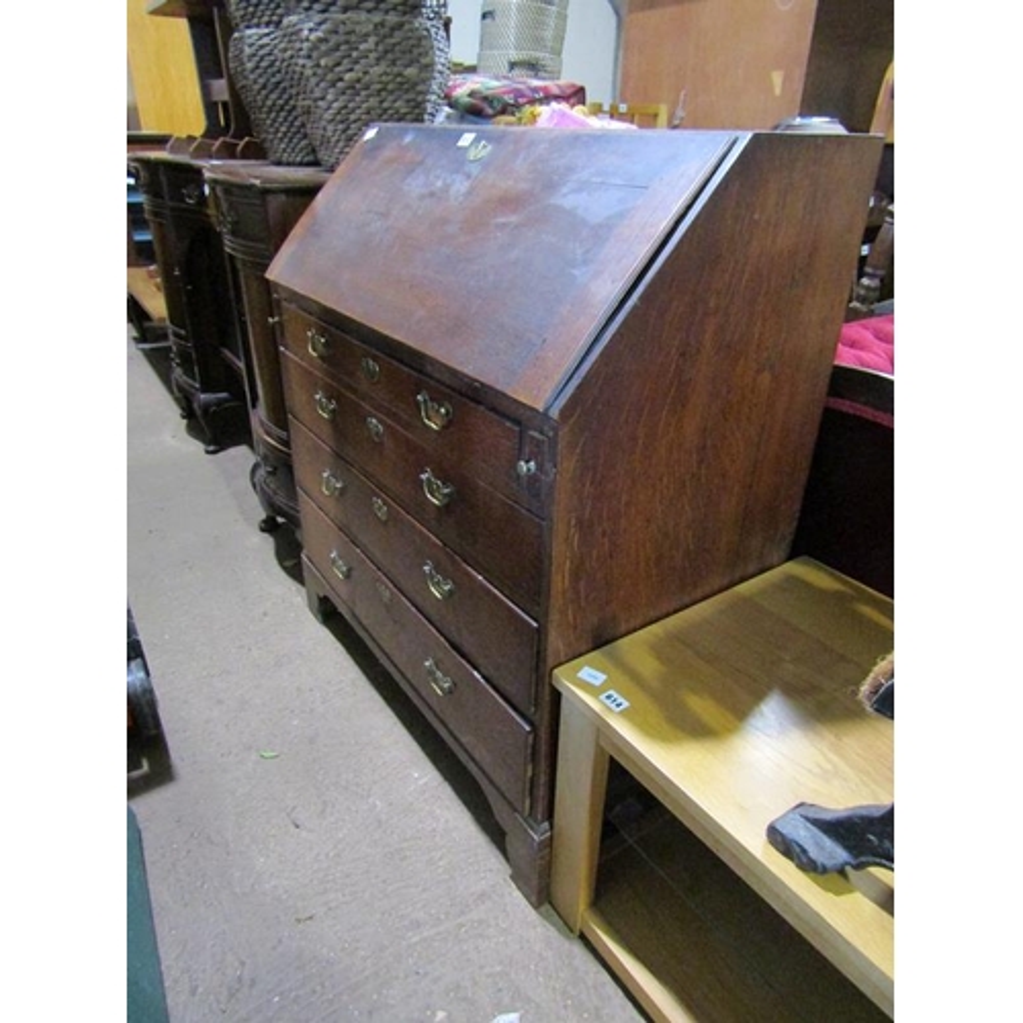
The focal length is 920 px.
**Question:** i need the depth for the folded textile at (506, 95)
No need to be exact.
**Answer:** 222 centimeters

**Question:** i need the depth for the wicker basket at (363, 74)
No need to be exact.
**Answer:** 204 centimeters

**Question:** i need the depth for the point at (623, 156)
No need to be exact.
**Answer:** 135 centimeters

**Question:** i need the depth for the point at (532, 850)
No need to be exact.
**Answer:** 159 centimeters

**Question:** i need the depth for the point at (232, 770)
No need to be exact.
**Answer:** 193 centimeters

**Question:** i need the depth for the point at (872, 377)
No need to be exact.
**Answer:** 155 centimeters

**Question:** Let me check the distance from the folded textile at (506, 95) to the wicker basket at (363, 74). No need to be exact.
**Answer:** 37 centimeters

